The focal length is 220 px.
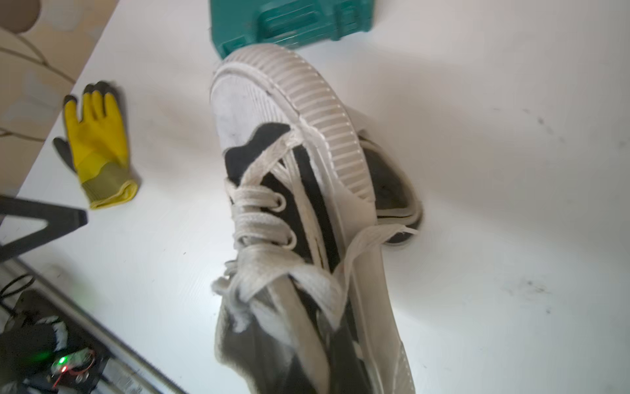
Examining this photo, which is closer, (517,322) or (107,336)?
(517,322)

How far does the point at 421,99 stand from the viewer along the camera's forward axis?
0.311m

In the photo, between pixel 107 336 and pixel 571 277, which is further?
pixel 107 336

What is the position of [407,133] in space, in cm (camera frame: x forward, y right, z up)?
(30.6, 12.3, 7.8)

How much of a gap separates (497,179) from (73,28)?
2.755 feet

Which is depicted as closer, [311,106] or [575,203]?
[311,106]

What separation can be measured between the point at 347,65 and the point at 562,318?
0.395m

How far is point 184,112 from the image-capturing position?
37.9 centimetres

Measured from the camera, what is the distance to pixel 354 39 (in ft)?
1.134

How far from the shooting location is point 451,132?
296 mm

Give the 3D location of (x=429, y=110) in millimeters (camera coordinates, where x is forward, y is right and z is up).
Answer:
(307, 154, 108)

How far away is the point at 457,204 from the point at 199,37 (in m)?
0.500

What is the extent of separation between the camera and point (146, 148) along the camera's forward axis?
1.244ft

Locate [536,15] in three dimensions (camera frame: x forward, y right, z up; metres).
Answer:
(0.306, 0.304, 0.232)

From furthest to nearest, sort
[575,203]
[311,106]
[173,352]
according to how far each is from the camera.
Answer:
[173,352]
[575,203]
[311,106]

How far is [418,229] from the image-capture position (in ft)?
0.923

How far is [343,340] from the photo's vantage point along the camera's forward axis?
0.239ft

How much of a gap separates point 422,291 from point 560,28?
378 mm

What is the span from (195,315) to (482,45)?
53.9cm

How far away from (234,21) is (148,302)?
16.17 inches

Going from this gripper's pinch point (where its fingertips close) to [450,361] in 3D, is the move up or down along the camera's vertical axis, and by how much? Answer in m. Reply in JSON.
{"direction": "down", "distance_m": 0.127}

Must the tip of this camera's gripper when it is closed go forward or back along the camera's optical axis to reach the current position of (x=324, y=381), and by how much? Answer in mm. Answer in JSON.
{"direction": "back", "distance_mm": 33}

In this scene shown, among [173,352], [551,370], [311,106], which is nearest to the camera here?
[311,106]

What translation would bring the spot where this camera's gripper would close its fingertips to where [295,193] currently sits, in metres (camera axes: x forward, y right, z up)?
(0.005, -0.011, 0.051)

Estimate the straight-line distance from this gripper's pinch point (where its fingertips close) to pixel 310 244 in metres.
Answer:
0.030

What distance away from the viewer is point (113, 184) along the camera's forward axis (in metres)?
0.361

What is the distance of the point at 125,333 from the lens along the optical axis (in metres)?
0.328
